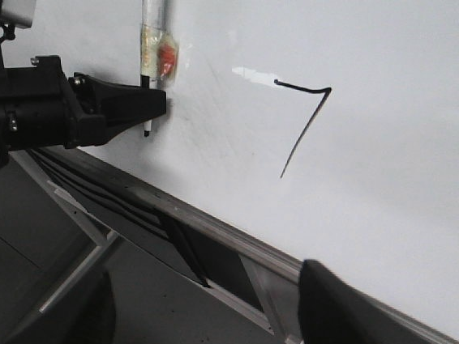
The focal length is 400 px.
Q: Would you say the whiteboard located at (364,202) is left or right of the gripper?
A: Right
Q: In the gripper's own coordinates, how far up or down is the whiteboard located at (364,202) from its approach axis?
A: Down 0.034 metres
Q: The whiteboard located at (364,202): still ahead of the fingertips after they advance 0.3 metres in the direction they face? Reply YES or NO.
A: NO
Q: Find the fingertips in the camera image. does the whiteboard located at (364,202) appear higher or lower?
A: Higher
